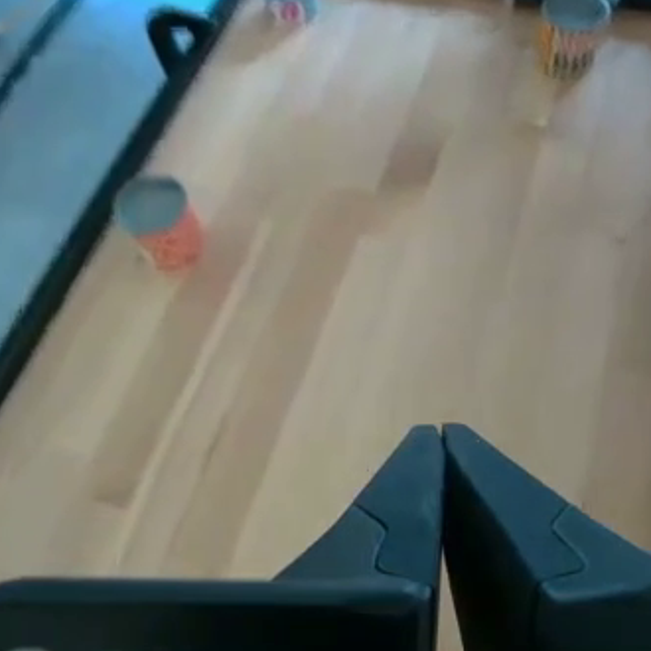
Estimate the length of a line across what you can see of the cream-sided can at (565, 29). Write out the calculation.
Physical size: about 6.1 cm
Edge pixels: (542, 27), (604, 35)
Size in pixels = sqrt((604 - 542)^2 + (35 - 27)^2) = 63 px
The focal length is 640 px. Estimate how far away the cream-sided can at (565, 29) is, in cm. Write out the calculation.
Distance = focal length * physical size / size in pixels = 640 * 6.1 / 63 = 62.0 cm
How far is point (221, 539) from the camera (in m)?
0.48
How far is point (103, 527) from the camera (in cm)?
49.0
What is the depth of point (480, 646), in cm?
7.8
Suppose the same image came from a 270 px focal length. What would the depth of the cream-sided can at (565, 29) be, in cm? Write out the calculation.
Distance = focal length * physical size / size in pixels = 270 * 6.1 / 63 = 26.1 cm
